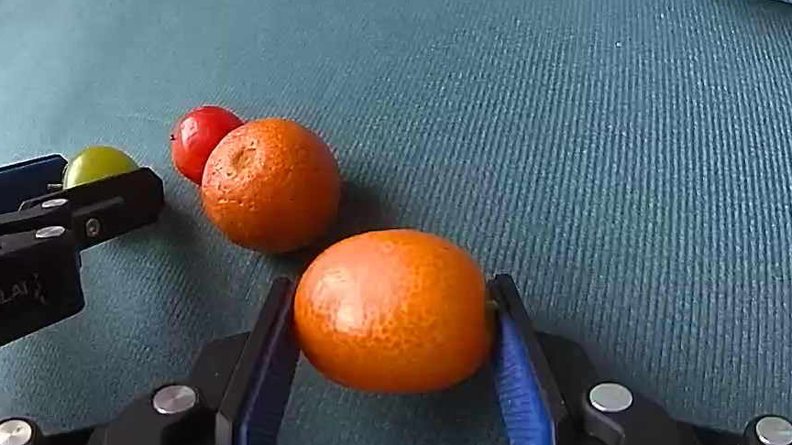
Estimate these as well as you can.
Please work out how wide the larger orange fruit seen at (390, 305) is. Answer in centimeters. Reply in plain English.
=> Edge to edge, the larger orange fruit seen at (390, 305) spans 3.7 cm.
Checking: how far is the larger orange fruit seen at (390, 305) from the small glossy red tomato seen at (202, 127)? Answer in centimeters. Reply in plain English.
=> Taking depth into account, the larger orange fruit seen at (390, 305) and the small glossy red tomato seen at (202, 127) are 10.4 cm apart.
